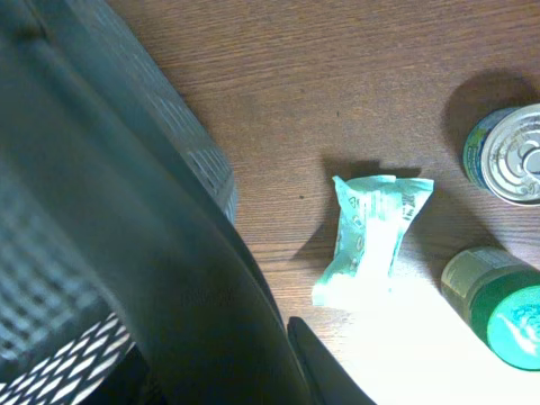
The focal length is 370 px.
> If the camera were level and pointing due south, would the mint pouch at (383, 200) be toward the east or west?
west
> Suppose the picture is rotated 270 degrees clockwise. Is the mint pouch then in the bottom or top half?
top
